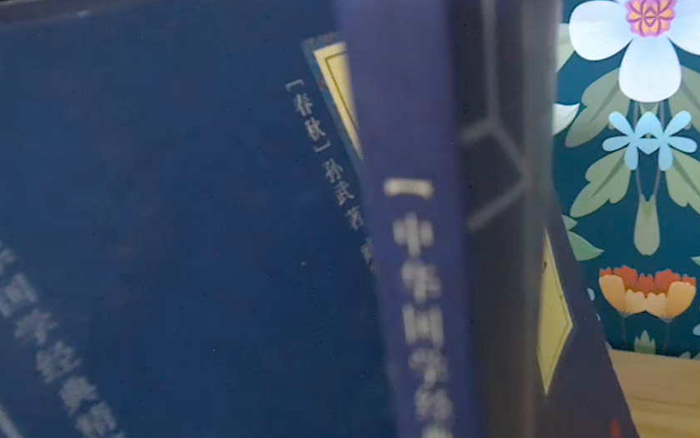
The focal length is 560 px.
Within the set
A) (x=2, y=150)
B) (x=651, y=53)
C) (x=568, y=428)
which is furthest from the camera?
(x=651, y=53)

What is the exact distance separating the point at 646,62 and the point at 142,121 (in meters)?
0.287

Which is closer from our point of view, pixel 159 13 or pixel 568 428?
pixel 159 13

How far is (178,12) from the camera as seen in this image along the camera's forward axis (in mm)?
101

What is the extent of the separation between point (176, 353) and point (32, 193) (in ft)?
0.093

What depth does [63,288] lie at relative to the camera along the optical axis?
0.088 metres

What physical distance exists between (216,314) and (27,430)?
0.087ft

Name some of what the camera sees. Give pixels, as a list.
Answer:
- navy book [437, 290]

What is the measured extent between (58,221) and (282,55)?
0.045 meters

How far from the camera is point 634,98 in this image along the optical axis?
0.302 meters

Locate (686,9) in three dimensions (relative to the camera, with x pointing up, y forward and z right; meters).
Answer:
(0.106, 0.269, 0.180)

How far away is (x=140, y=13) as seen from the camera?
9.8cm

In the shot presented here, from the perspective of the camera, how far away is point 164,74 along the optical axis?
99 millimetres

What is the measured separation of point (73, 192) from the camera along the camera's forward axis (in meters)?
0.090

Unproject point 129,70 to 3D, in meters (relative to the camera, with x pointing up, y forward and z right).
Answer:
(0.022, 0.096, -0.032)

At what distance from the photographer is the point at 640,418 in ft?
0.709

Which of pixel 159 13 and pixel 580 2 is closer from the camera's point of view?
pixel 159 13

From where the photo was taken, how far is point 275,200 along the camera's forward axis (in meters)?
0.107
